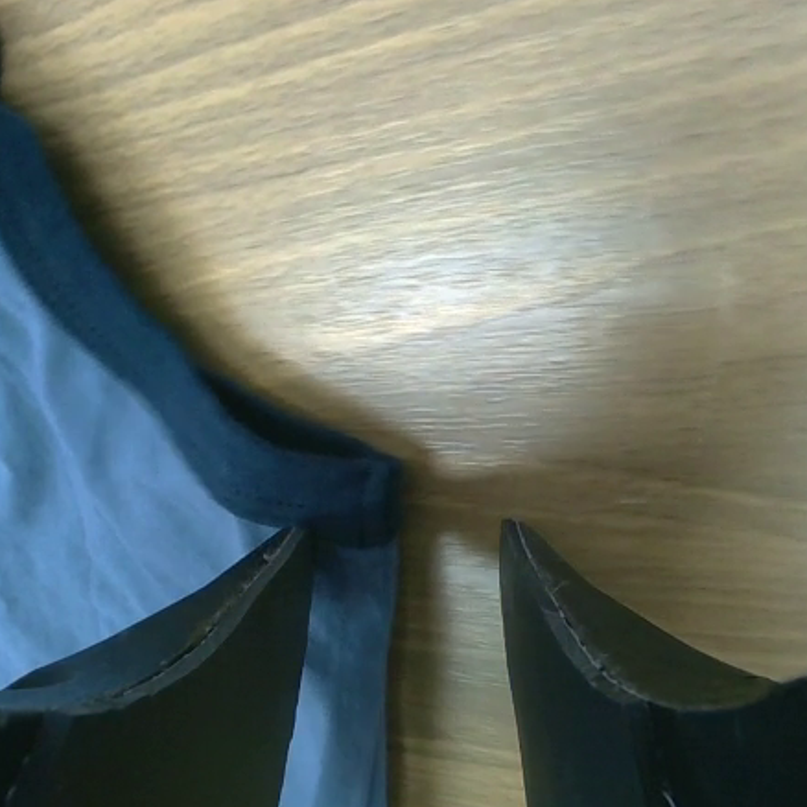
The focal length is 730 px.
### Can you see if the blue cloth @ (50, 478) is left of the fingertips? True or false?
true

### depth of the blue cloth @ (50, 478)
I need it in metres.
0.194 meters

